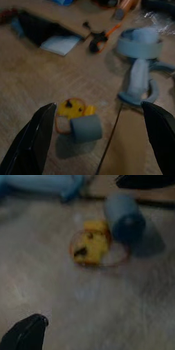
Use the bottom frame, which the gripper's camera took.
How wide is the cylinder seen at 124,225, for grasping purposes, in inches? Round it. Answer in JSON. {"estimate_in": 1}
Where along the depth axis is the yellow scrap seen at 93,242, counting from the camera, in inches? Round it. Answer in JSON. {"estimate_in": 9}
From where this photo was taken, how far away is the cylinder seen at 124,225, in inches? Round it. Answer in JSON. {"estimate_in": 9}
